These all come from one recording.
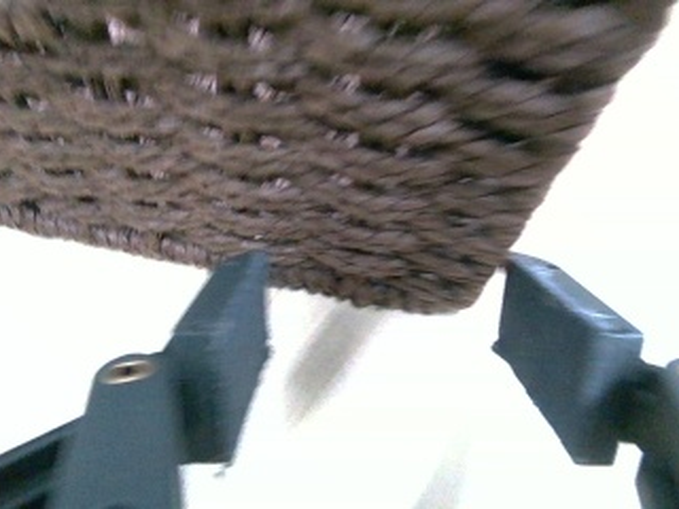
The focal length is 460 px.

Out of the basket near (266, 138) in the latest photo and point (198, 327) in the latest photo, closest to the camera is point (198, 327) in the latest photo.
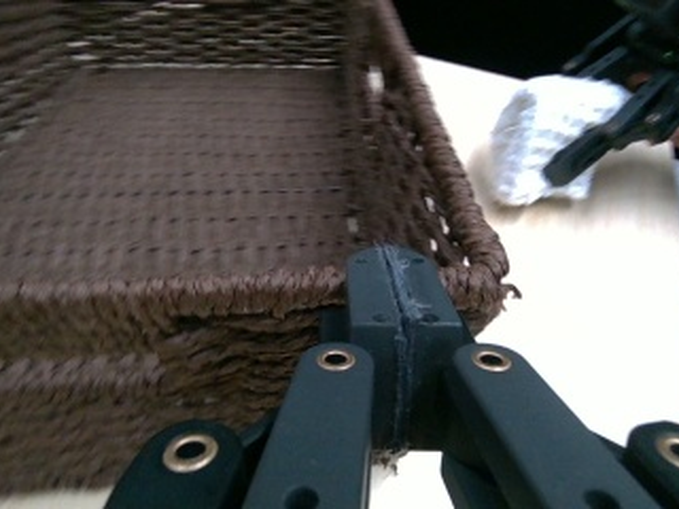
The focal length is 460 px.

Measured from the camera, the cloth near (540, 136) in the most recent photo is 11.6 inches away.
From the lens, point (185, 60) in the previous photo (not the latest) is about 3.7 inches away.
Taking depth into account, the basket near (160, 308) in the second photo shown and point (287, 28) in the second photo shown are 15.5 inches apart.
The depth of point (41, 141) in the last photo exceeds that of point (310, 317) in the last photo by 9.4 inches.
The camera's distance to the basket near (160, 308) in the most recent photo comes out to 3.9 inches.
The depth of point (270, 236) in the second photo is 11.5 inches.
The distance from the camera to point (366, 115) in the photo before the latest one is 3.7 inches.
